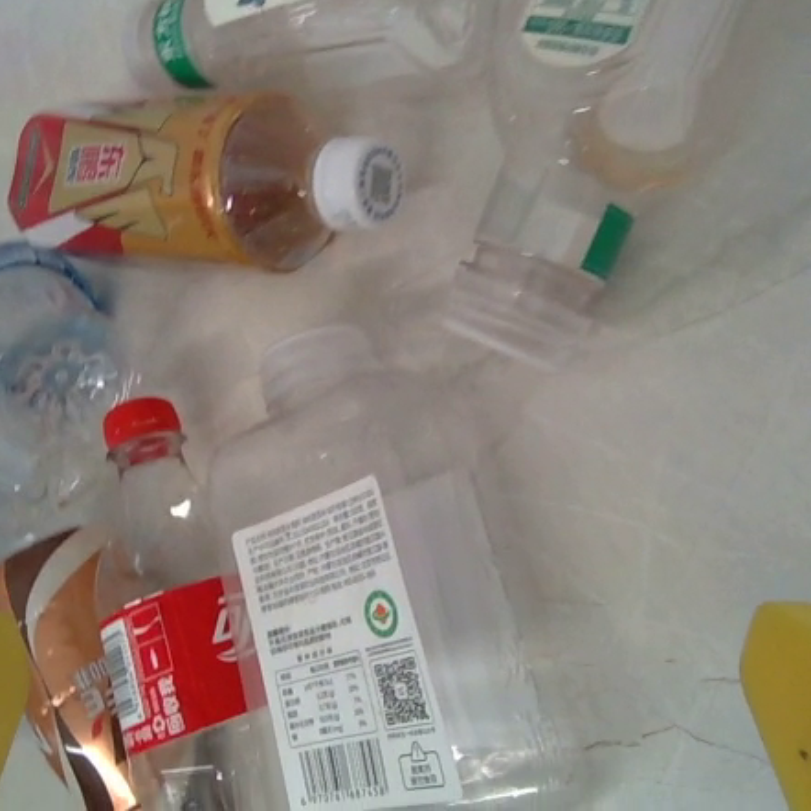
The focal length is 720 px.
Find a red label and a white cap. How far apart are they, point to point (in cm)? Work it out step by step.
Red label: pixel (177, 644), depth: about 23.6 cm
White cap: pixel (355, 169), depth: about 22.8 cm
Offset in the image plane: about 16.5 cm
Depth offset = 23.6 - 22.8 = 0.8 cm
Distance = sqrt(offset in the image plane^2 + depth offset^2) = sqrt(16.5^2 + 0.8^2) = 16.5 cm
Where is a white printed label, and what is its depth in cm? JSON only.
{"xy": [364, 742], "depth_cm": 19.6}
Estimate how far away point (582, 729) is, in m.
0.21
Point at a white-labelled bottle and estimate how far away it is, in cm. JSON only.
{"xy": [617, 30], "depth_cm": 17.0}
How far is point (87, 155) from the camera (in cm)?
28.5
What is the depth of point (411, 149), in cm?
27.4
